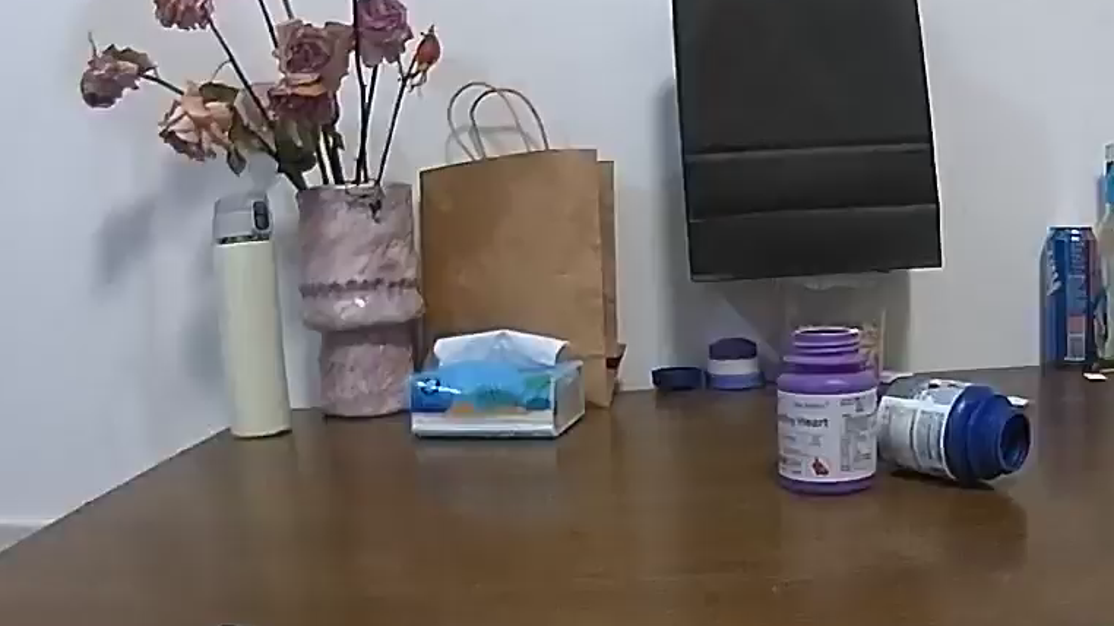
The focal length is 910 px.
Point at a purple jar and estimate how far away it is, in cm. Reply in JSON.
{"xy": [822, 382], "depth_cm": 51.6}
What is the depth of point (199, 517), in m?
0.525
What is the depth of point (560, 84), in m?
0.934
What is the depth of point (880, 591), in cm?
39.0
